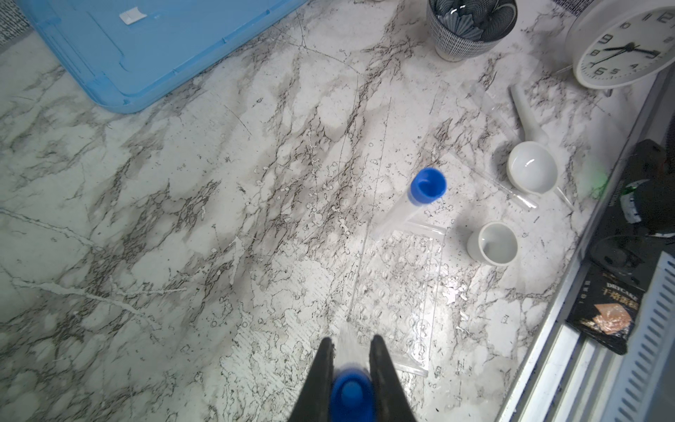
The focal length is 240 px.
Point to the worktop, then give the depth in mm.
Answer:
(146, 219), 261 mm

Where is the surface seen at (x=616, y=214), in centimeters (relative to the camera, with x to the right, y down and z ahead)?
(33.4, -0.3, 29.3)

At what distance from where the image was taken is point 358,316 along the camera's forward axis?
0.830ft

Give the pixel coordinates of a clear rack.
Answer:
[398,292]

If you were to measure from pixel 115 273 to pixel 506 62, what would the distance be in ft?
1.83

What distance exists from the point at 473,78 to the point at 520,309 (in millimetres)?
292

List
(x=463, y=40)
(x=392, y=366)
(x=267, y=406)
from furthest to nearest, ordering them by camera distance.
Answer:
1. (x=463, y=40)
2. (x=267, y=406)
3. (x=392, y=366)

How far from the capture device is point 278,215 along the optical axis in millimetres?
272

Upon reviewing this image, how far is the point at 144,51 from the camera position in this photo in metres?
0.30

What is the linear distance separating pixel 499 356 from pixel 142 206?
420 mm

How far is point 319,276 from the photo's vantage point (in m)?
0.26

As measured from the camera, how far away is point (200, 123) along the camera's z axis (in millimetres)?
292

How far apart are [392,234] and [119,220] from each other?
0.30 m

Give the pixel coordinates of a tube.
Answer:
(352, 395)

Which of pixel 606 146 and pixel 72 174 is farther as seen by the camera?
pixel 606 146

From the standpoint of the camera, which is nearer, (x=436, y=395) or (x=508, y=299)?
(x=436, y=395)

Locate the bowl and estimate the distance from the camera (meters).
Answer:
(494, 243), 0.265 meters

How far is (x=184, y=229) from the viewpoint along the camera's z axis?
261 mm

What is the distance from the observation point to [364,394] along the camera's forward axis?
0.07 metres

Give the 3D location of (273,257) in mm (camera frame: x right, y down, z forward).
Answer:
(-82, 43, 261)

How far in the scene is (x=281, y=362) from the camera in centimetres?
23.8
